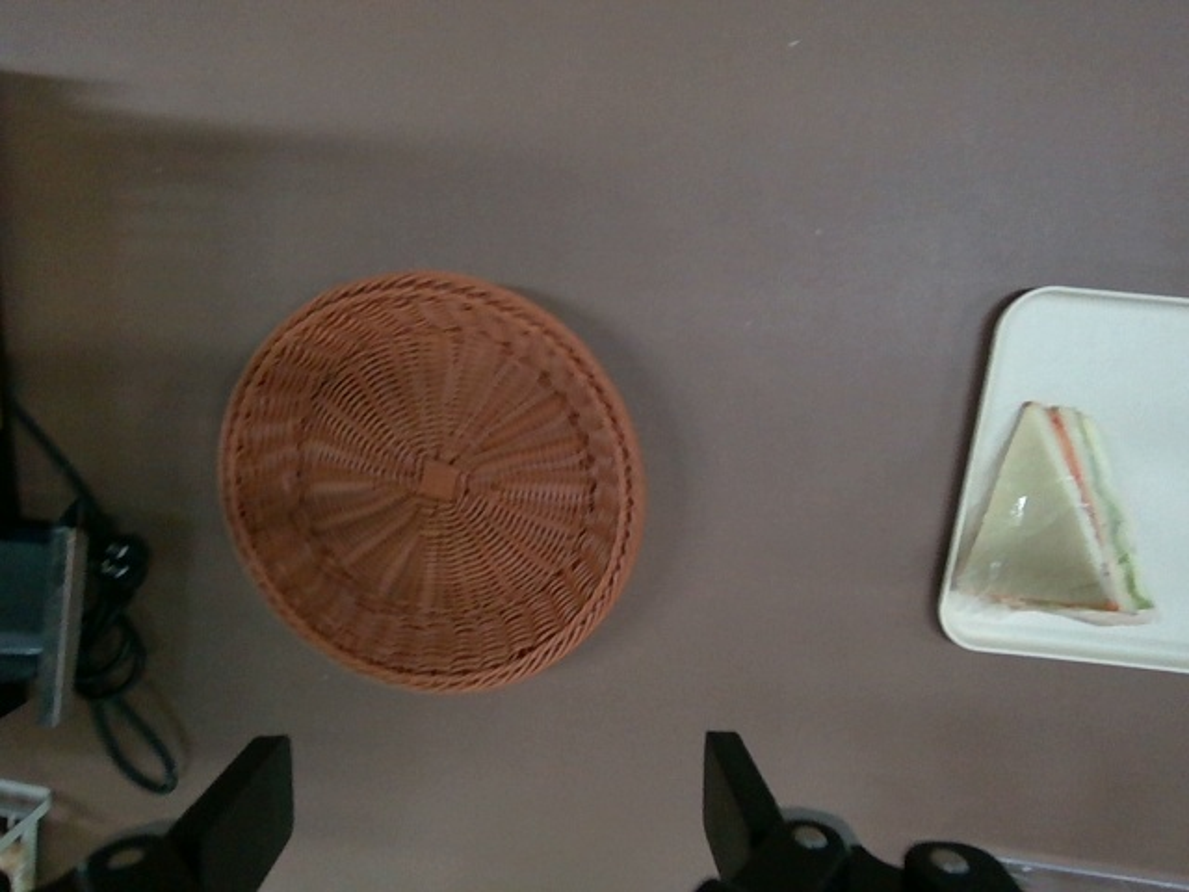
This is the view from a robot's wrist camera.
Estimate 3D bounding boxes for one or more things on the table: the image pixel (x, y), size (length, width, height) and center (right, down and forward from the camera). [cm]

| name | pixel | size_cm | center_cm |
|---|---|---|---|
| brown wicker basket | [431, 480] | [28.2, 27.9, 5.8] | [-11.0, 2.8, 51.1] |

